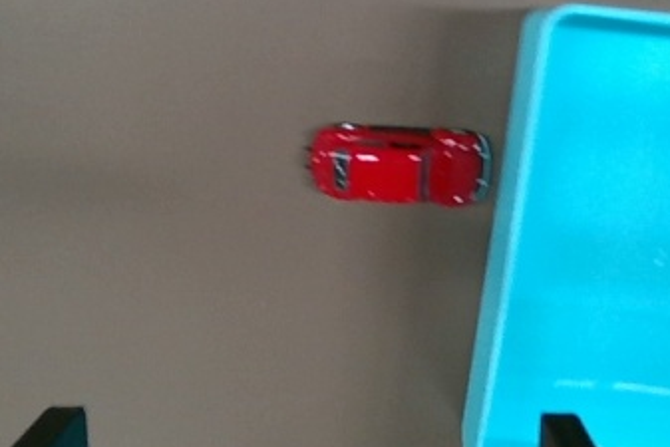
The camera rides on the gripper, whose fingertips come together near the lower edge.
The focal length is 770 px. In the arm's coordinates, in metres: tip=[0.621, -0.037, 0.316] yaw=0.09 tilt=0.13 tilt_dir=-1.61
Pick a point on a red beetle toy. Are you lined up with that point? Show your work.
Red beetle toy: at (358, 161)
Where the gripper would land: (354, 134)
Offset right in the picture ≈ 0.003 m
Offset up in the picture ≈ -0.011 m
Picture right, in the arm's axes = (cos(yaw), sin(yaw)) = (cos(0.09), sin(0.09)) = (0.996, 0.090)
Picture up, in the arm's axes = (-sin(yaw), cos(yaw)) = (-0.090, 0.996)
Move = offset right * picture right + offset up * picture up = 0.003 * (0.996, 0.090) + (-0.011) * (-0.090, 0.996) = (0.004, -0.011) m
Target = tip + move = (0.621, -0.037) + (0.004, -0.011) = (0.625, -0.048) m
Distance to move = sqrt(0.004^2 + (-0.011)^2) = 0.012 m
Lined up (within 0.02 m)? 0.012 < 0.02, so yes
